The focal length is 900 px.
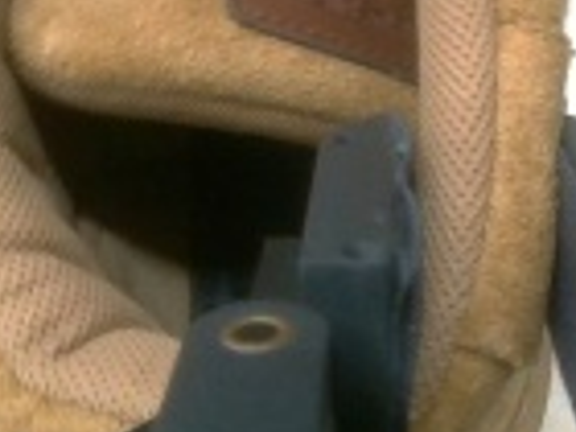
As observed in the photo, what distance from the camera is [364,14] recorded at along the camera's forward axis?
4.97 inches

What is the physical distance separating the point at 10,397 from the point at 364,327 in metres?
0.04

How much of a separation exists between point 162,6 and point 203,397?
0.06 m

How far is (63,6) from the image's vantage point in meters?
0.10

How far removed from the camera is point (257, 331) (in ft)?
0.23

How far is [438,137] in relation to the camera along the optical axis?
9.1cm

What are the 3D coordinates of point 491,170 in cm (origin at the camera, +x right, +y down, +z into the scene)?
(2.0, -0.5, 8.8)

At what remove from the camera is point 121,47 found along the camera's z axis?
9.9 centimetres

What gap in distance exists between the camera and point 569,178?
0.09 meters

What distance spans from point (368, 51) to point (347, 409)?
5.8cm

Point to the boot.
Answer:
(199, 26)

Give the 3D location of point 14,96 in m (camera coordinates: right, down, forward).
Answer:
(-0.029, -0.013, 0.100)

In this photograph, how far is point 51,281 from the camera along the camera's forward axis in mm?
92

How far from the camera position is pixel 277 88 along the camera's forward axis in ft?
0.35

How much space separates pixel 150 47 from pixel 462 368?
4.8cm
